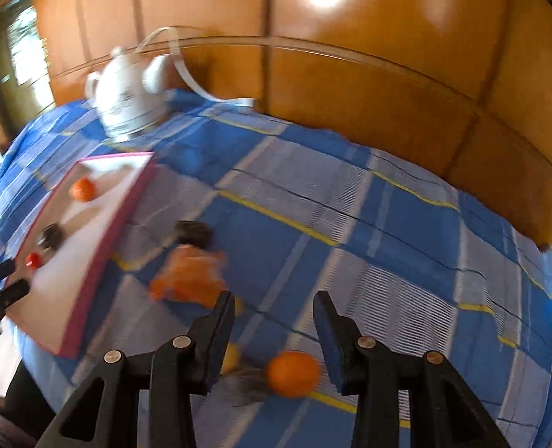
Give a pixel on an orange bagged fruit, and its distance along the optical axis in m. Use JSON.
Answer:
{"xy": [190, 276], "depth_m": 0.184}

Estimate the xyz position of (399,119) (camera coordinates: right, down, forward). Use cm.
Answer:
(21.5, -18.4, 34.7)

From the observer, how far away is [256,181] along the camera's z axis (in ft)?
1.064

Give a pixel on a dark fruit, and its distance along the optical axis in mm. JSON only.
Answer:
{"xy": [193, 232], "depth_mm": 237}

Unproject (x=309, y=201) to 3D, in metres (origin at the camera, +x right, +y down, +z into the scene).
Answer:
(0.043, -0.029, 0.305)

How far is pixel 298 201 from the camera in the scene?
30.4 cm

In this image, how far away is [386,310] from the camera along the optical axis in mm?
218

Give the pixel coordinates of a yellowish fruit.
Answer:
(230, 358)

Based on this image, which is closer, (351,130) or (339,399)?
(339,399)

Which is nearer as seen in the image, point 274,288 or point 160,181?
point 274,288

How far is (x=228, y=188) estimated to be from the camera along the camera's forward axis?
0.313 meters

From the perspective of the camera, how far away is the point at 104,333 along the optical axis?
179 millimetres

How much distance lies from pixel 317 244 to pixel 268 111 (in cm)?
33.4

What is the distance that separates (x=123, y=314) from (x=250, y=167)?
25.6 centimetres

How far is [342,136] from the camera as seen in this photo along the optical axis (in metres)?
0.426

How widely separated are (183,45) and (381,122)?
0.464 metres

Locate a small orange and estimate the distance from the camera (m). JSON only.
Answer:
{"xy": [293, 374], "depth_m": 0.154}

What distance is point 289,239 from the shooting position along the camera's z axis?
10.59 inches

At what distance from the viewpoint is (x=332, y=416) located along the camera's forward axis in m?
0.153

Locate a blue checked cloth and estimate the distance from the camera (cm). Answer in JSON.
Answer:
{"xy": [395, 253], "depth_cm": 26.1}

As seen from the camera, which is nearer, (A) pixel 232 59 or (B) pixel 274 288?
(B) pixel 274 288
